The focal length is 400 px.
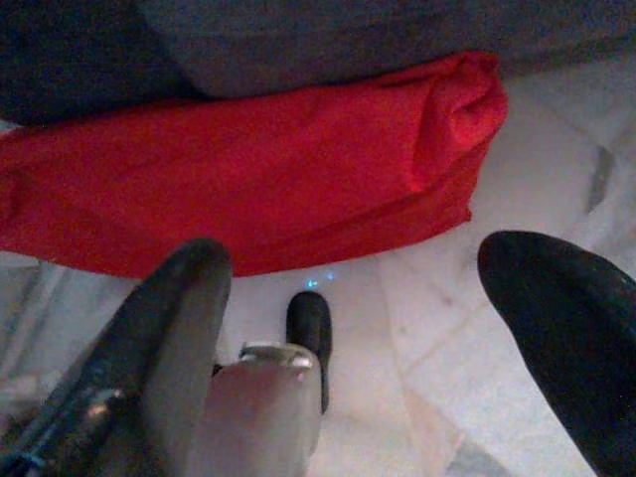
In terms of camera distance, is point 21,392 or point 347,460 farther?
point 21,392

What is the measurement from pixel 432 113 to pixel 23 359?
0.798 metres

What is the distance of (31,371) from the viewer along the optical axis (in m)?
0.710

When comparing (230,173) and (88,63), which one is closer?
(88,63)

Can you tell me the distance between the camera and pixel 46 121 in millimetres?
381

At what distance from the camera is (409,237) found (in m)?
0.534

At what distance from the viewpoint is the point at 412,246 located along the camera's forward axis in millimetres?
618

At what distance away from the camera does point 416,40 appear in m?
0.305

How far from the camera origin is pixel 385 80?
341 millimetres

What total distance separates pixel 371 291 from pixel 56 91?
0.468 metres

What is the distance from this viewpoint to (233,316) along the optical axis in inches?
25.75

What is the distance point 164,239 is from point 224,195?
0.098 meters

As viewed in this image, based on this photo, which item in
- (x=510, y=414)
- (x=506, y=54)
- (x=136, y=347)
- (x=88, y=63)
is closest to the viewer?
(x=136, y=347)

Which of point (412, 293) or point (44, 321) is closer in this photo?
point (412, 293)

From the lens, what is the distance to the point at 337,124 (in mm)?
340

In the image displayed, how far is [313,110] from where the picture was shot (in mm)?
340

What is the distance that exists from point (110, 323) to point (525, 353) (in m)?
0.083

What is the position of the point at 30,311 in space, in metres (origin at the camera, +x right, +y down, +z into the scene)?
(-0.516, 0.139, 0.715)

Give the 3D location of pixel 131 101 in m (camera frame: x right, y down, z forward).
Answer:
(-0.171, -0.121, 0.365)

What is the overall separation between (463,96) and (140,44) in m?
0.253

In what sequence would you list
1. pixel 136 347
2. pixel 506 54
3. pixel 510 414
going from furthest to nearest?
pixel 510 414 → pixel 506 54 → pixel 136 347

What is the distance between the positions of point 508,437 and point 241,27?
0.627 meters

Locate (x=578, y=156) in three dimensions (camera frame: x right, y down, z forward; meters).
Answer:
(0.399, -0.118, 0.612)
